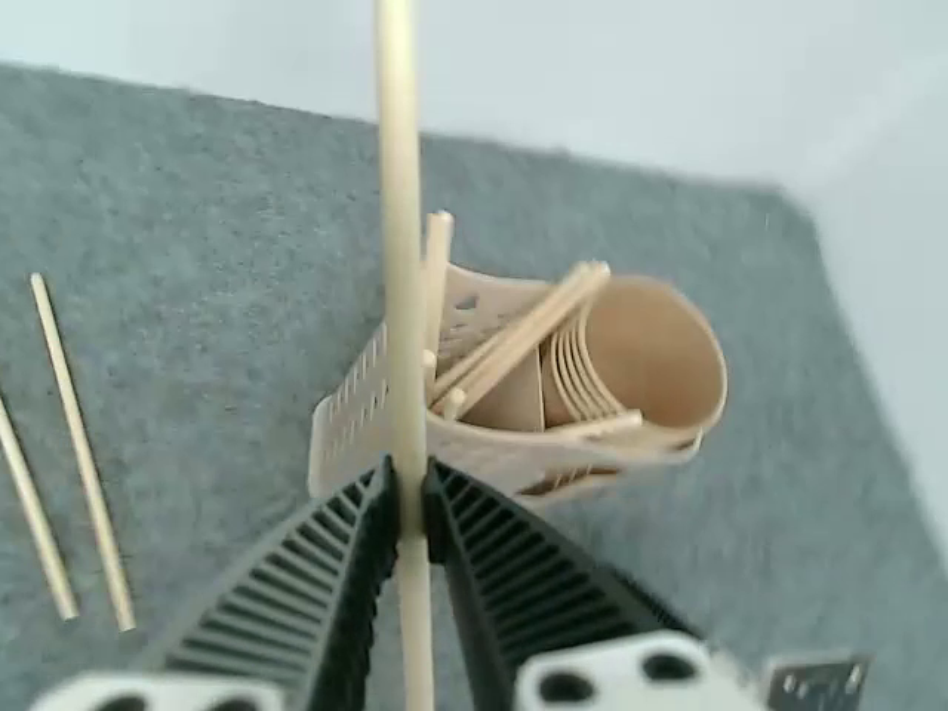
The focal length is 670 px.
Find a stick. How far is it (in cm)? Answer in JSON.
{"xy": [116, 581], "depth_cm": 33.0}
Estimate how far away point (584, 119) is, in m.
0.586
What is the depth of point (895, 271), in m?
0.678
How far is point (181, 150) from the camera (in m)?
0.444
